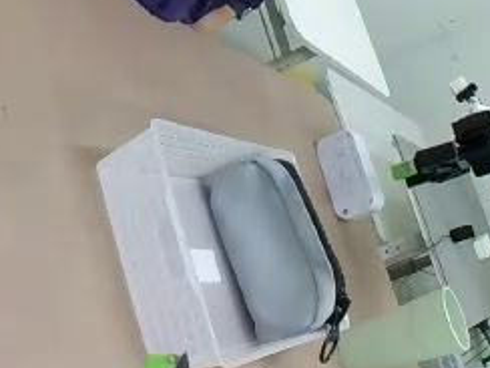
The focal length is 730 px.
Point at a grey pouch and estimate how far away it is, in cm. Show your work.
Location: (282, 258)
Edge pixels: (245, 162), (309, 331)
Apparent size = √((309 − 245)² + (331 − 162)²) = 181 px
Actual size ≈ 17.9 cm
Distance from the camera = focal length × actual size ÷ apparent size = 730 × 17.9 ÷ 181 = 72.2 cm
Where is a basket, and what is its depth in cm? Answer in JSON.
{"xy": [183, 288], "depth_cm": 55.6}
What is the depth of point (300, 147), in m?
1.090
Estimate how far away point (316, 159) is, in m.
1.130
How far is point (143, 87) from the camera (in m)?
0.740
